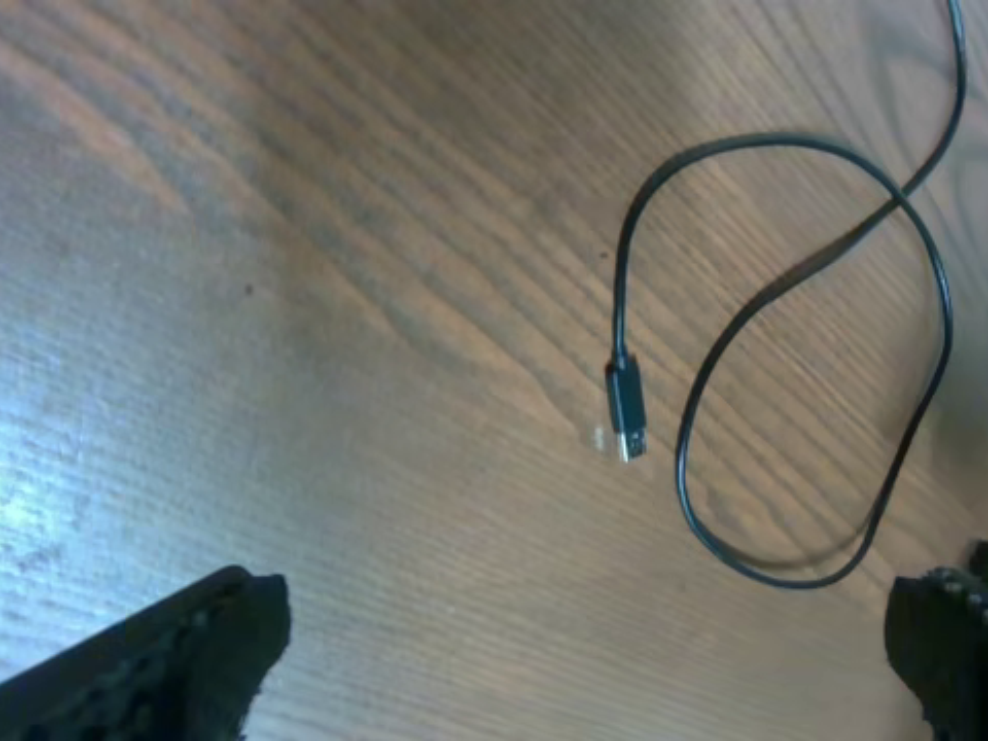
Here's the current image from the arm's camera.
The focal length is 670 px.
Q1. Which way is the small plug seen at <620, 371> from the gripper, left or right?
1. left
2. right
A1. 2. right

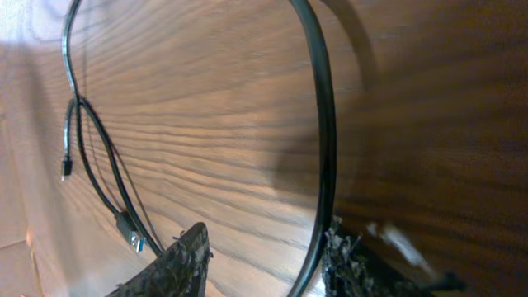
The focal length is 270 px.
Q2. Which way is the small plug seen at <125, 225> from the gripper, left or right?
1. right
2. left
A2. 2. left

